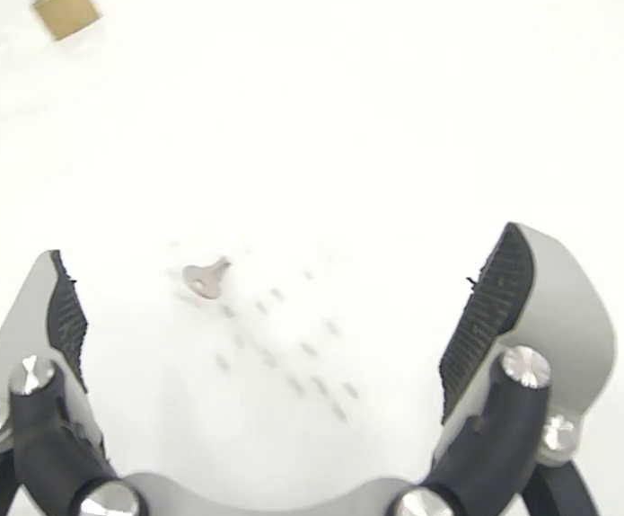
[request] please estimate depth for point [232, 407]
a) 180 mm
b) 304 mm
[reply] a
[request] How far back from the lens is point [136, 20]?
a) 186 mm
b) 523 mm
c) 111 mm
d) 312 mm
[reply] d
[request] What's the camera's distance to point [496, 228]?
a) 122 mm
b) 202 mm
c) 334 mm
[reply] b
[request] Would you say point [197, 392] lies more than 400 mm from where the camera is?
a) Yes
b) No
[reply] b
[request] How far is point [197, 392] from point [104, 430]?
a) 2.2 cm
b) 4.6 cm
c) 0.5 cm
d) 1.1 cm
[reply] b
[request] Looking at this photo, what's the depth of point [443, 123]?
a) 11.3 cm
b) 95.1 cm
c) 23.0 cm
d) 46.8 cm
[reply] c
